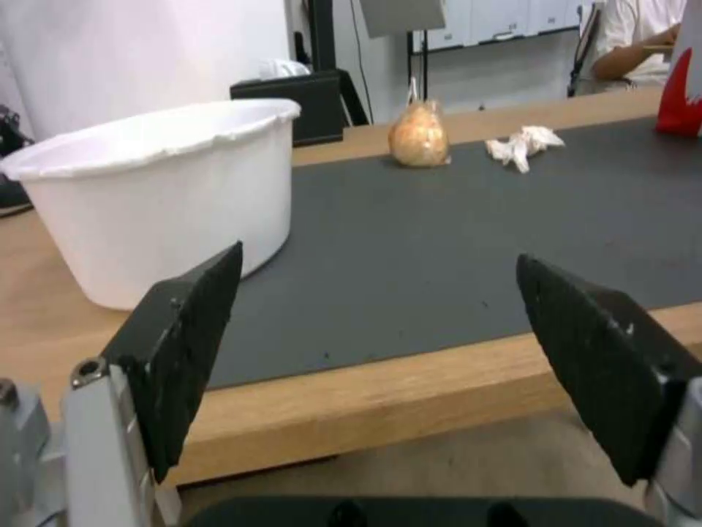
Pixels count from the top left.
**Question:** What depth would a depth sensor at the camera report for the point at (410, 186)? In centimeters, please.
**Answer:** 42.6 centimeters.

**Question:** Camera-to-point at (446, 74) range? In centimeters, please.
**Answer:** 292.3 centimeters.

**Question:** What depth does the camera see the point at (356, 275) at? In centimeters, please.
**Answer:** 28.2 centimeters.

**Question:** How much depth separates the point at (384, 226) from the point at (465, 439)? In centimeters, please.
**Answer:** 78.9 centimeters.

